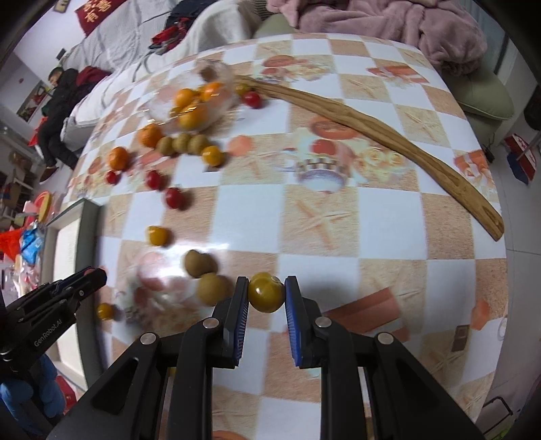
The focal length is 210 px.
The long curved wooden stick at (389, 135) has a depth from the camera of 0.165 m.
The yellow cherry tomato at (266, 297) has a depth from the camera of 0.106 m.
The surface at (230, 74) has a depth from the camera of 0.198 m.
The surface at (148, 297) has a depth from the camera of 0.186 m.
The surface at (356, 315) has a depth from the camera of 0.141 m.
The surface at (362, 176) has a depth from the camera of 0.171 m.
